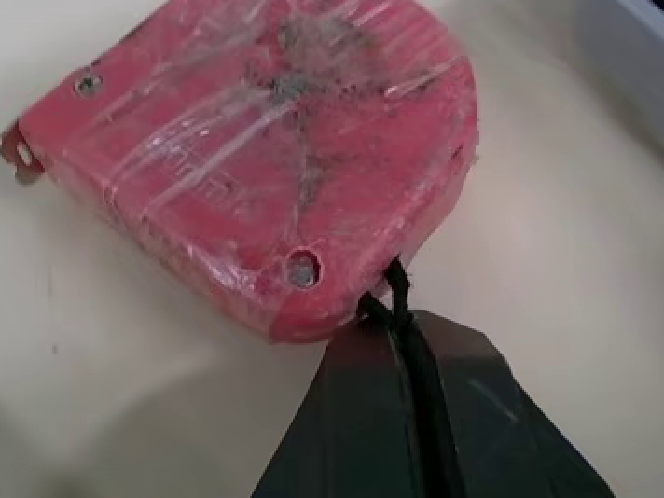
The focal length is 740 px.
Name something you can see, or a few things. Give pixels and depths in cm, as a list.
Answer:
- tape measure [263, 144]: 10.2 cm

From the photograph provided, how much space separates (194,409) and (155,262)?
0.025 m

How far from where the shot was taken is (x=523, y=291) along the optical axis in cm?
10.8

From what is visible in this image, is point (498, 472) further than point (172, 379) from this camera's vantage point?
No

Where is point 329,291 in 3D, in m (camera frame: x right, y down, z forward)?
(0.000, 0.006, 0.091)

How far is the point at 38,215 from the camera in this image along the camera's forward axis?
0.118 m

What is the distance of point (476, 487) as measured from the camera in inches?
2.46

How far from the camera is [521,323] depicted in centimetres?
10.5

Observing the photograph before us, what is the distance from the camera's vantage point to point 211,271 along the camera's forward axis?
93 millimetres

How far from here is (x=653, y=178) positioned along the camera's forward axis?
0.115m

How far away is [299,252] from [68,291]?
0.135 feet

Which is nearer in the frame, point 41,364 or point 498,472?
point 498,472

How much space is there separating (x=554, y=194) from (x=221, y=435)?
0.062 meters

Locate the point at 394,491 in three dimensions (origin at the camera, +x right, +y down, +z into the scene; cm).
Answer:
(0.5, 2.1, 6.2)

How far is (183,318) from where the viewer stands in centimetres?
10.8

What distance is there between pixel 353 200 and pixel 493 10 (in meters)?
0.058

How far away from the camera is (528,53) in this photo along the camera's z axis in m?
0.128

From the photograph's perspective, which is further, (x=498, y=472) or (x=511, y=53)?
(x=511, y=53)
